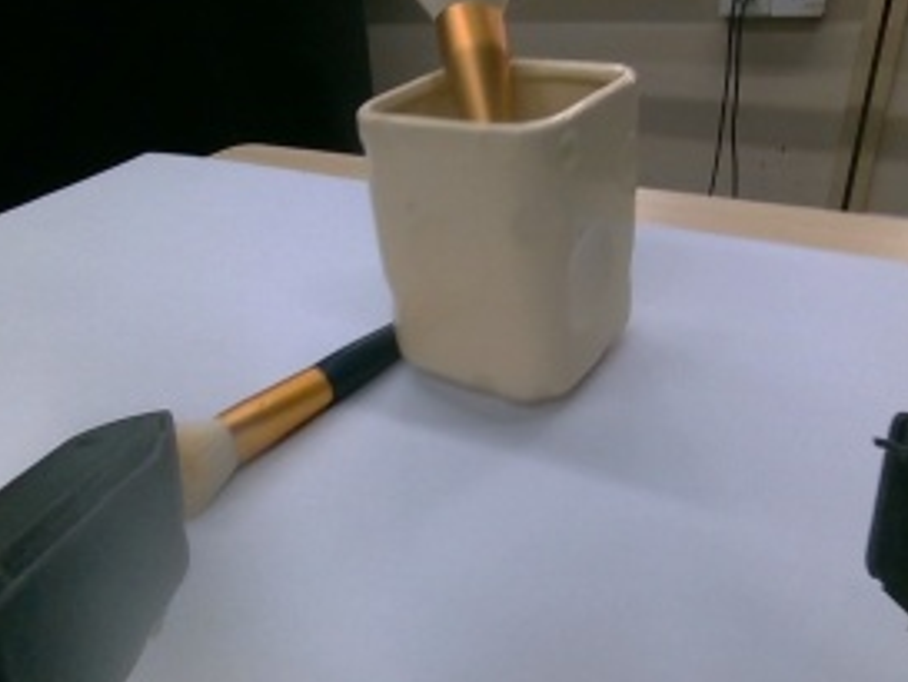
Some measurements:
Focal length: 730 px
To grasp the cream square cup, the gripper must open about 0.10 meters.
Measured from the camera, the copper ferrule at (473, 48) is 0.26 meters away.
